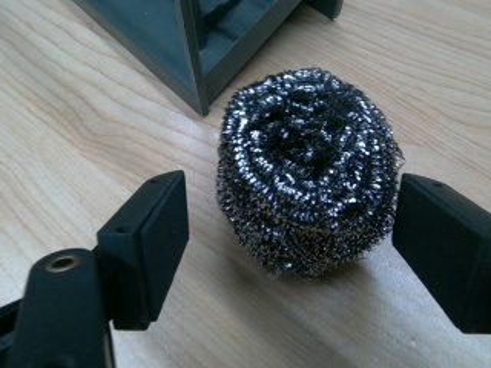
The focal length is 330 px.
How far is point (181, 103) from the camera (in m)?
0.15
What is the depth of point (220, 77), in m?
0.14
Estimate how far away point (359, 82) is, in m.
0.16
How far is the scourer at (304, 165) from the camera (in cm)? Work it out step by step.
Physical span ≈ 5.0 cm
Edges: (266, 79), (347, 259)
Apparent span = √((347 - 266)² + (259 - 79)²) = 197 px
Distance from the camera = focal length · physical span / apparent span = 330 · 5.0 / 197 = 8.4 cm
